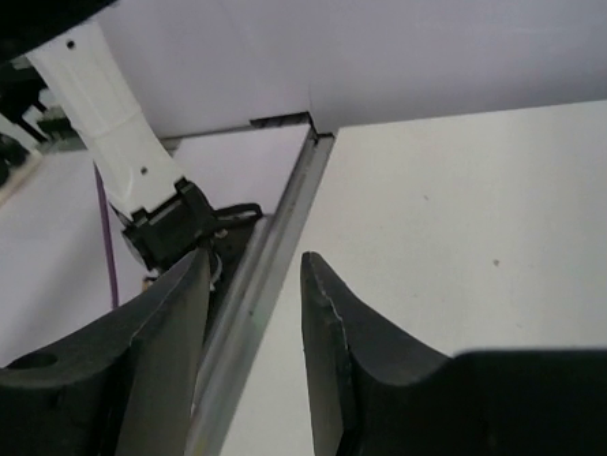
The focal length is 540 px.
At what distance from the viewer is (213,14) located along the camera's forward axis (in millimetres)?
701

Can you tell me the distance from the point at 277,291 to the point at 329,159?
0.217m

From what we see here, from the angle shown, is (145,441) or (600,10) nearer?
(145,441)

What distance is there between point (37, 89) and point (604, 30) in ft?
5.416

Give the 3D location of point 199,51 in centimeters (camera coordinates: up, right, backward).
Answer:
(25.4, -14.9, -74.8)

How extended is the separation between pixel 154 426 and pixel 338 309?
38 mm

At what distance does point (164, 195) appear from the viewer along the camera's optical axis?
1.600 ft

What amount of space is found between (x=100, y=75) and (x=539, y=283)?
15.95 inches

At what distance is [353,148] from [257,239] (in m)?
0.184

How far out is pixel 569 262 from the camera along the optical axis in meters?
0.478

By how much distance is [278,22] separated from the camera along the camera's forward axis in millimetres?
690

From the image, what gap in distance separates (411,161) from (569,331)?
280 millimetres

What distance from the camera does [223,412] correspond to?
0.475 m

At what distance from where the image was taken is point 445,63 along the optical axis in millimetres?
676

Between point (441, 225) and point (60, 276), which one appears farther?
point (60, 276)

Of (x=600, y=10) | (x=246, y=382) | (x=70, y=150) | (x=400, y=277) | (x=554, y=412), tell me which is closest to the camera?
(x=554, y=412)

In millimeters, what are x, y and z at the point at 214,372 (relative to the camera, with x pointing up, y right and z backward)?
(-136, -85, -511)

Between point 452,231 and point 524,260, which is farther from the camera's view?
point 452,231

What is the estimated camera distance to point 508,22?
620 millimetres

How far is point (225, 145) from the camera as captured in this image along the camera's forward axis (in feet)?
2.643

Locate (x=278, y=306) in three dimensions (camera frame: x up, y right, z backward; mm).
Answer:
(-78, -25, -542)

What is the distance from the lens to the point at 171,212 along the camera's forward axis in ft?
1.623

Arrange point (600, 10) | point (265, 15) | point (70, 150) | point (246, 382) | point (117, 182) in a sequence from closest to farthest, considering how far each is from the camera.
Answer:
point (117, 182) → point (246, 382) → point (600, 10) → point (265, 15) → point (70, 150)
